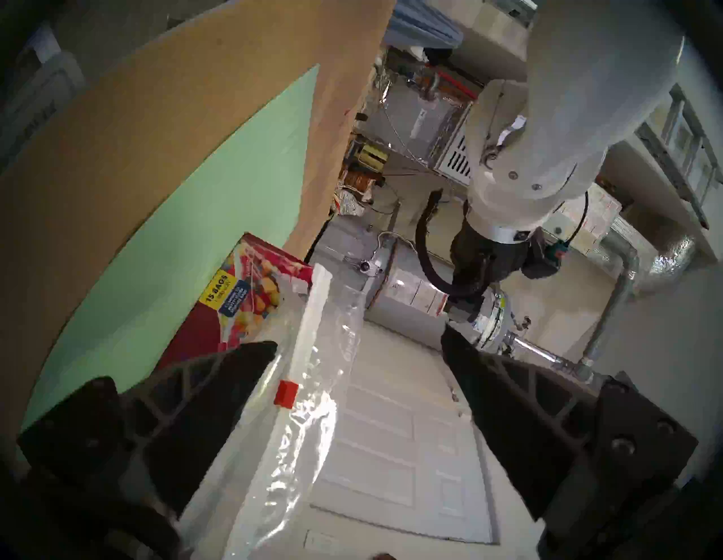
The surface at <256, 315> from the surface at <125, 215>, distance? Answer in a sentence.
The segment joining the surface at <256, 315> and the surface at <125, 215> has a length of 116 millimetres.
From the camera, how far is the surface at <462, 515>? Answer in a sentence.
Relative to the camera, the surface at <462, 515> sits at a depth of 1110 millimetres.
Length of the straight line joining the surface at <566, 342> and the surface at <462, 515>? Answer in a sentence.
In the real scene, the surface at <566, 342> and the surface at <462, 515> are separated by 2127 millimetres, point to point.
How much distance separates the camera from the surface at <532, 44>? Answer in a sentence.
The distance from the camera to the surface at <532, 44> is 120 millimetres.
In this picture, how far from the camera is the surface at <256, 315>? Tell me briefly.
The scene depth at the surface at <256, 315> is 193 millimetres.
